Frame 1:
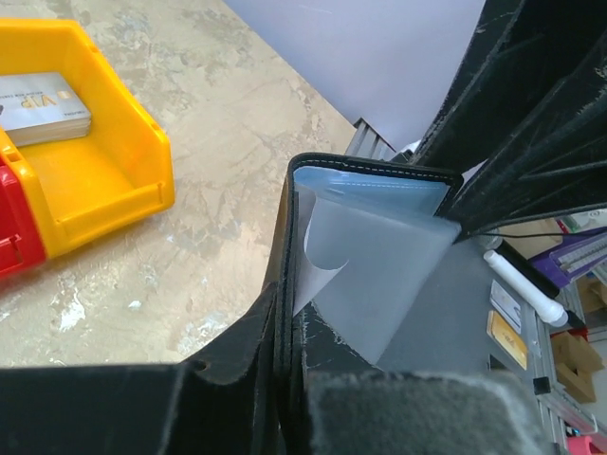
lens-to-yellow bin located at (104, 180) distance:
35.6cm
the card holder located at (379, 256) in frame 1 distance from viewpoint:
14.1cm
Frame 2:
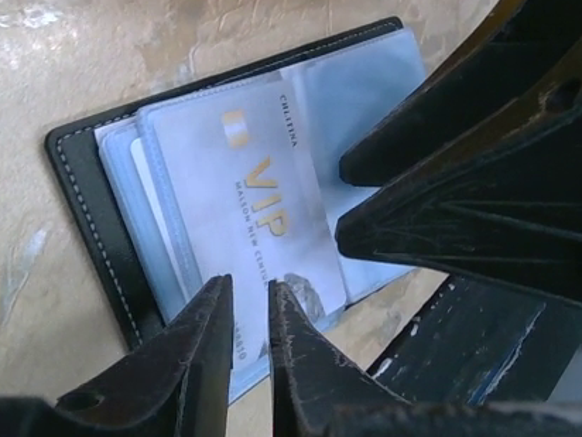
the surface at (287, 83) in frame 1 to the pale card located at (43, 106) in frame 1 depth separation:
31.5cm
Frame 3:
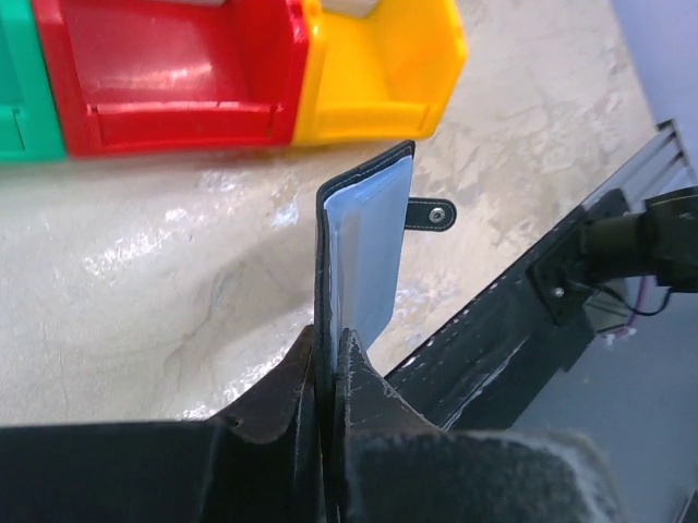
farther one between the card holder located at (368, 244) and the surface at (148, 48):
The surface at (148, 48)
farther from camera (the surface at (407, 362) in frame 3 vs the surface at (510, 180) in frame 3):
The surface at (510, 180) in frame 3
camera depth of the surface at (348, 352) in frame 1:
8.3cm
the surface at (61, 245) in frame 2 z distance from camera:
15.4cm
